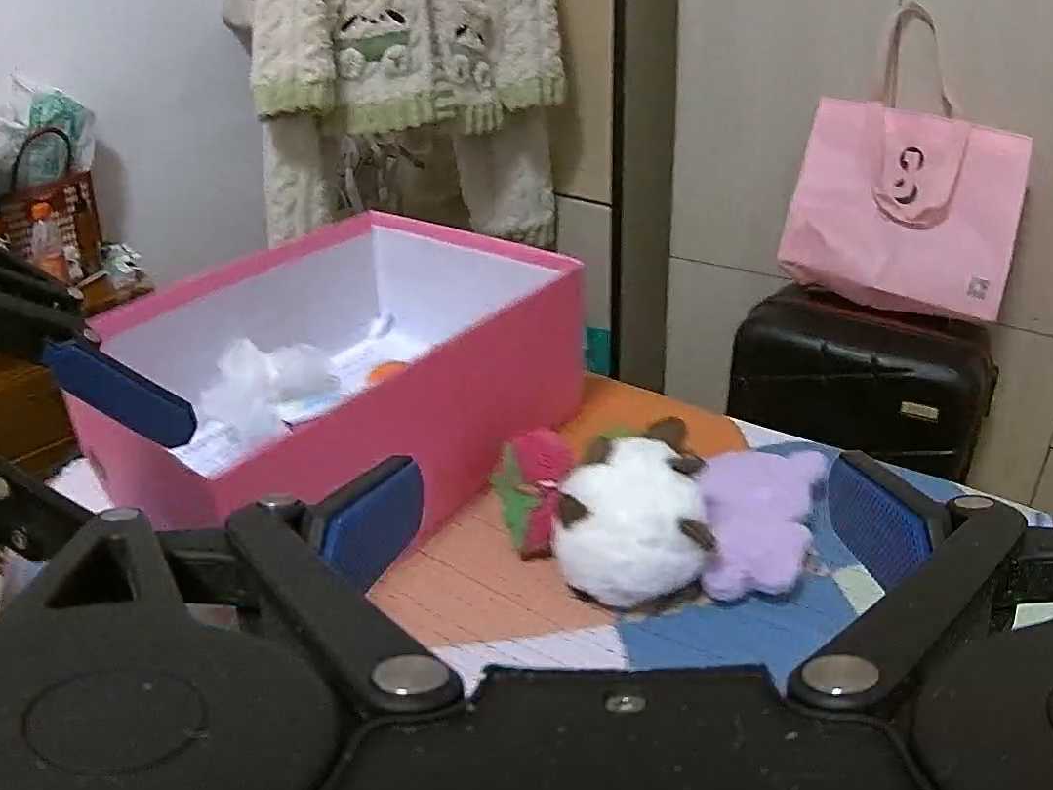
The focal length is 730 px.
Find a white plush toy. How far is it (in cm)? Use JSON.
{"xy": [633, 538], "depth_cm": 31.9}
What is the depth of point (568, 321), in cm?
47.5
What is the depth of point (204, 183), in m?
1.476
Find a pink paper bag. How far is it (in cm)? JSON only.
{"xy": [905, 212], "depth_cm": 92.3}
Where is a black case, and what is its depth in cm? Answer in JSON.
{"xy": [833, 371], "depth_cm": 93.6}
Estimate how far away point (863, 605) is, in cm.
34.2
